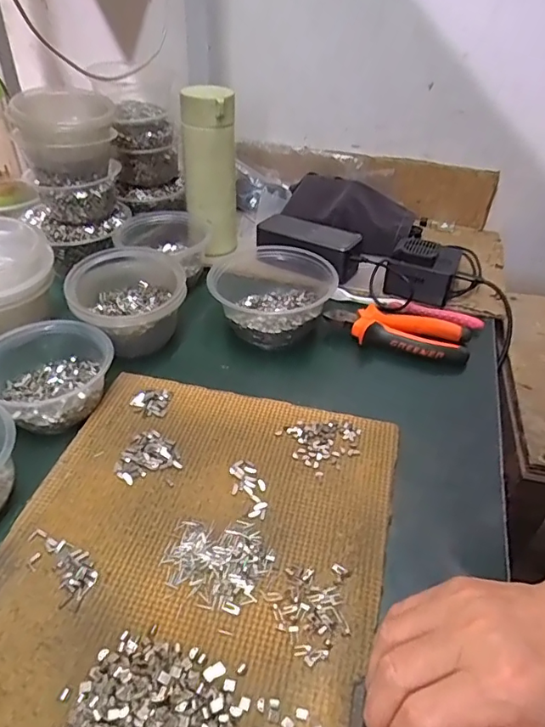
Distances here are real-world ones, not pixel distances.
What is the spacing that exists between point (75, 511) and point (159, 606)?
0.336 ft

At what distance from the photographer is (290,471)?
16.15 inches

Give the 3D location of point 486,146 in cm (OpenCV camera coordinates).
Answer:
(30.4, -30.9, 72.3)

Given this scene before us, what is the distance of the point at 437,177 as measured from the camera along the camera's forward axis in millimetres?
716

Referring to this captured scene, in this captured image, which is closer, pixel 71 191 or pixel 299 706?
pixel 299 706

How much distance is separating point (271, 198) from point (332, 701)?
0.65 m

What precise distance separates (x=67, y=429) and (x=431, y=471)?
31.7 centimetres

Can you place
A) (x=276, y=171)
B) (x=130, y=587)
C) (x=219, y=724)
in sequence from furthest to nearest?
(x=276, y=171), (x=130, y=587), (x=219, y=724)

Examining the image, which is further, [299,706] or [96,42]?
[96,42]

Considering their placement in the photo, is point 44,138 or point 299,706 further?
point 44,138

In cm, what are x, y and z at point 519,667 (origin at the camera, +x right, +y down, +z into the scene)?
(11.1, 13.6, 22.7)

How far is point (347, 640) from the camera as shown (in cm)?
31.1

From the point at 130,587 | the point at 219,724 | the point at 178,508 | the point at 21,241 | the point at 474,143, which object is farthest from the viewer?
the point at 474,143

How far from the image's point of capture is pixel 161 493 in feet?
1.30

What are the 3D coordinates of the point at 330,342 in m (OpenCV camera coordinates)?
(0.064, -0.023, 0.562)

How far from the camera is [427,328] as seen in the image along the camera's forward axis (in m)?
0.55

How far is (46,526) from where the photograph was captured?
0.37m

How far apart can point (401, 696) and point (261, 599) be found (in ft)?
0.38

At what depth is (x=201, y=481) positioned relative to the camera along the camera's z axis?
403mm

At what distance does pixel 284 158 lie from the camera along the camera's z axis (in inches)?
30.51

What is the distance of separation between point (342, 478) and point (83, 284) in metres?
0.34

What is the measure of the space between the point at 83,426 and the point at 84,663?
198 mm

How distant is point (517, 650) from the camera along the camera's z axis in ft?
0.76
